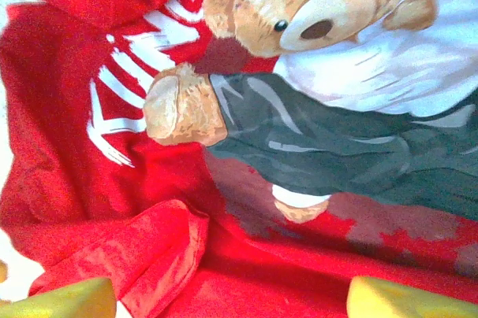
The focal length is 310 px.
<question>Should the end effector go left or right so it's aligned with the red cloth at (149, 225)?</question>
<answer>left</answer>
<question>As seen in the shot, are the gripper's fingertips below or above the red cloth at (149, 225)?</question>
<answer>below</answer>
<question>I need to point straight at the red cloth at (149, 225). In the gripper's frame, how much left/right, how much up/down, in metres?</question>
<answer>left by 0.051 / down by 0.040</answer>
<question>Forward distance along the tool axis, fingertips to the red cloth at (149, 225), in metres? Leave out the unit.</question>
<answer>0.094</answer>
